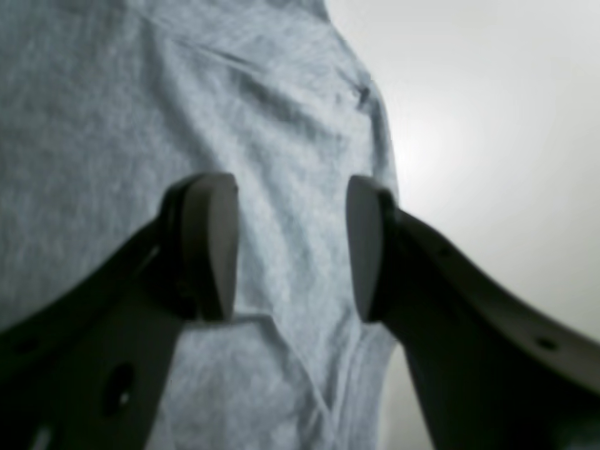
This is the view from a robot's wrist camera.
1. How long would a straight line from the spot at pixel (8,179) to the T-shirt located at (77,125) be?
Approx. 4.4 cm
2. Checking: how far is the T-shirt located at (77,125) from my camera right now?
Approx. 18.7 cm
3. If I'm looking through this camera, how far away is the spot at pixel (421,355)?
Approx. 8.1 cm
